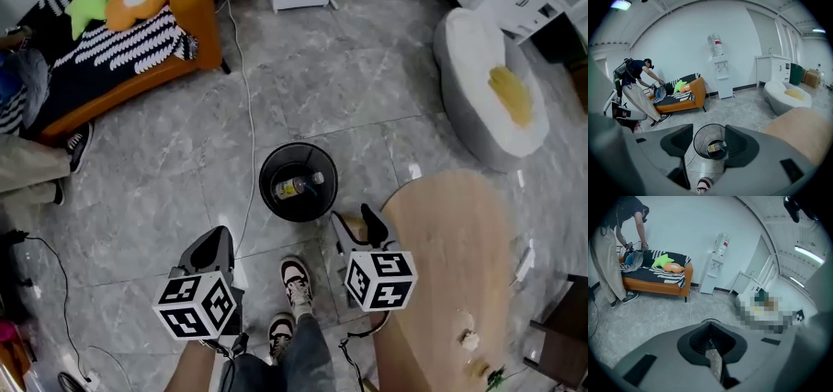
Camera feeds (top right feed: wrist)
estimated 3D distance, the surface at (x=710, y=83) to the plastic bottle at pixel (x=715, y=146) (centimetres): 120.8
more remote of the plastic bottle at pixel (x=715, y=146) and the surface at (x=710, y=83): surface at (x=710, y=83)
range to the surface at (x=685, y=115) (centimetres): 100.4
depth diff the surface at (x=701, y=77) - the surface at (x=677, y=93) (centimetres): 24.2
depth to the surface at (x=688, y=109) (centimetres): 114.6
the surface at (x=703, y=88) distance from lens (centimetres): 112.6
d(the surface at (x=688, y=109), the surface at (x=677, y=93)) (centimetres): 39.6
the surface at (x=710, y=45) range from camera (centimetres): 87.4
